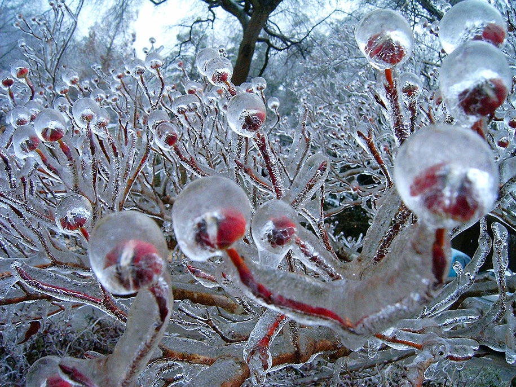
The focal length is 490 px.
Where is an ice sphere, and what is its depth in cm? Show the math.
Pixel: (446, 176)
Edge pixels: (403, 143), (490, 209)
Size in pixels = √((490 − 403)² + (209 − 143)²) = 109 px
True size ≈ 1.8 cm
Depth = focal length × true size ÷ size in pixels = 490 × 1.8 ÷ 109 = 8.1 cm
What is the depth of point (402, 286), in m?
0.093
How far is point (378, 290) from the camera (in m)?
0.099
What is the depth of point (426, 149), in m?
0.079
